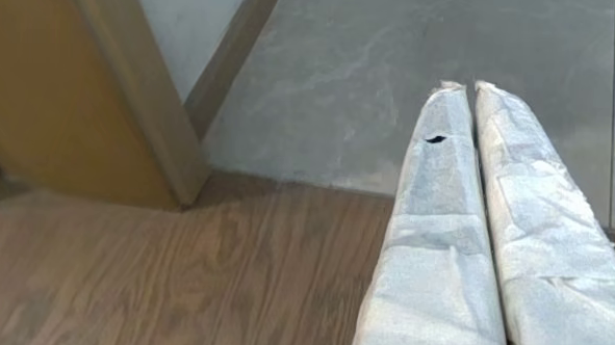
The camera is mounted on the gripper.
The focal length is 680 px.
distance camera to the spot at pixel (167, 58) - 93.5 cm
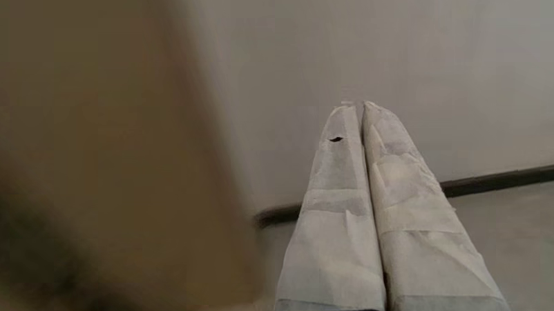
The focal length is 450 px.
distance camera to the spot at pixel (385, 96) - 68.3 cm
